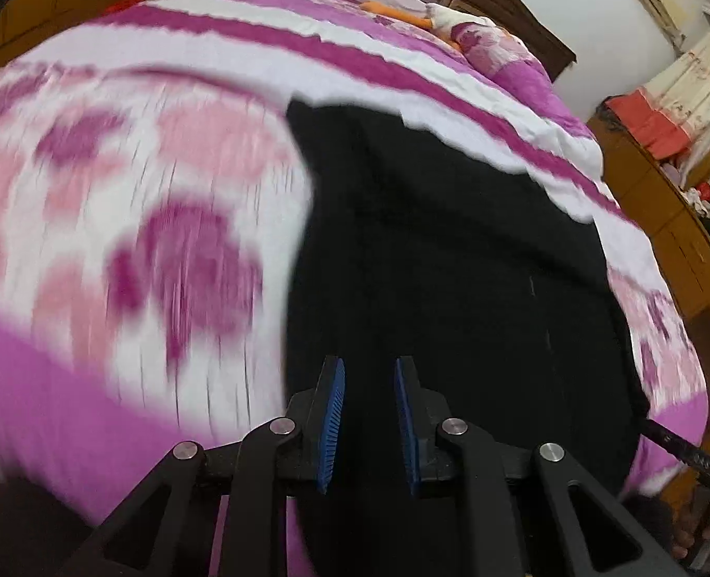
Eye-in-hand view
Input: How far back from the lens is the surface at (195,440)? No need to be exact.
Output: 12 cm
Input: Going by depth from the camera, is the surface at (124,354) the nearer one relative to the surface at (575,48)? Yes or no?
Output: yes
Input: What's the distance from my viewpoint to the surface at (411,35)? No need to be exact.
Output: 93 cm
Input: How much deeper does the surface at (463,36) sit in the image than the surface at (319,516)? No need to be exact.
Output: 78 cm
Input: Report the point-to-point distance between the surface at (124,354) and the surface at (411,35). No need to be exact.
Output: 132 cm
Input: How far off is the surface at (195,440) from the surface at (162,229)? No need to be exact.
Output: 11 cm
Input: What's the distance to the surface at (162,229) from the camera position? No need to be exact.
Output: 15 cm
